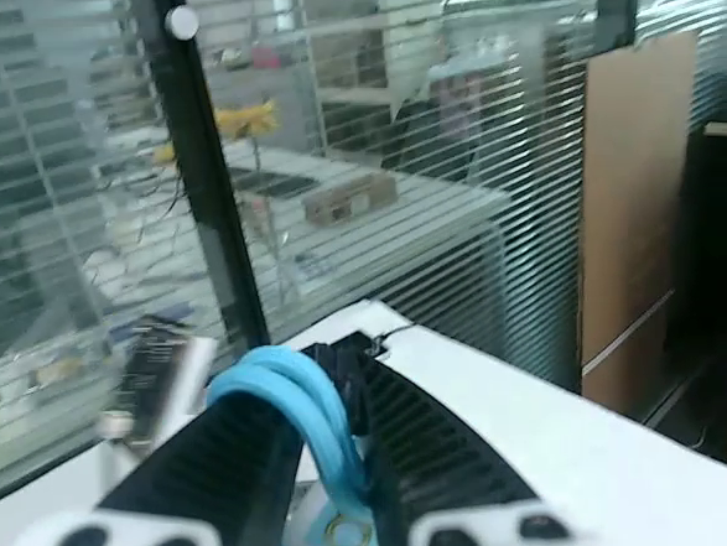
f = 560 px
distant one of the spot at pixel [79, 26], the spot at pixel [240, 201]: spot at pixel [240, 201]
distant one of the spot at pixel [467, 291], the black post at [207, 165]: spot at pixel [467, 291]
distant one of the spot at pixel [539, 41], the spot at pixel [642, 391]: spot at pixel [642, 391]
distant one of the spot at pixel [548, 251], the spot at pixel [416, 190]: spot at pixel [548, 251]
the spot at pixel [642, 391]–the black post at [207, 165] distance (centimeters): 131
the spot at pixel [79, 26] → the spot at pixel [240, 201] length (centimeters): 26
distance from the spot at pixel [539, 41] to the spot at pixel [467, 291] (centimeters): 45
